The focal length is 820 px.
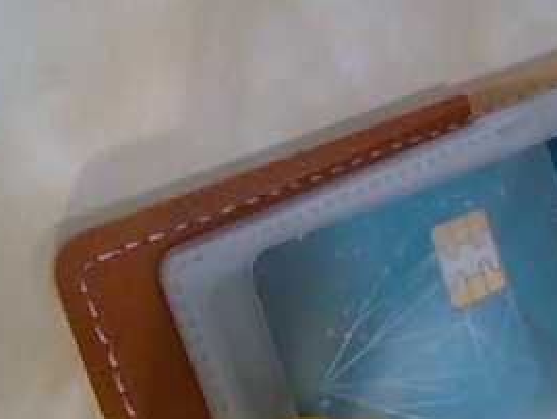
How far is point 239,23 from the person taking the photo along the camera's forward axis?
0.330 ft

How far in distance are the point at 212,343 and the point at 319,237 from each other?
0.018m

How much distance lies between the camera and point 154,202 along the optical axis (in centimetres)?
9.7

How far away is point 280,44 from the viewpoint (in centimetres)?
10.3

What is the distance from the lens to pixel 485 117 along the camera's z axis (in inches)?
4.33

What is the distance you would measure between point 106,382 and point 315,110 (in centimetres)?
4.2

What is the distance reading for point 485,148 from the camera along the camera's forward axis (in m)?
0.106

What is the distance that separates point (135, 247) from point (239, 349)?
17mm

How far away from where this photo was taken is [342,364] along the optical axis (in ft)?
0.329

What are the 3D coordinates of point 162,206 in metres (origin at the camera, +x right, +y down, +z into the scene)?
(-0.013, 0.000, 0.097)

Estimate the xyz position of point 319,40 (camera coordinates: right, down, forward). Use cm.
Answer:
(0.5, -2.2, 10.5)

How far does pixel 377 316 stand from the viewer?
0.101 meters

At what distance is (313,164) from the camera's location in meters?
0.103

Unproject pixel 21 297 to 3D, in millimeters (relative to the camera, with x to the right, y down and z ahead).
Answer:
(-28, 10, 92)

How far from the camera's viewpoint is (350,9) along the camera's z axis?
4.17 inches

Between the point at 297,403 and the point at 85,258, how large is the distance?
3.0cm

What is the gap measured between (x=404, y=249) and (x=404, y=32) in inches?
1.17

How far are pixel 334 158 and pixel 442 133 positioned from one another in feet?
0.051
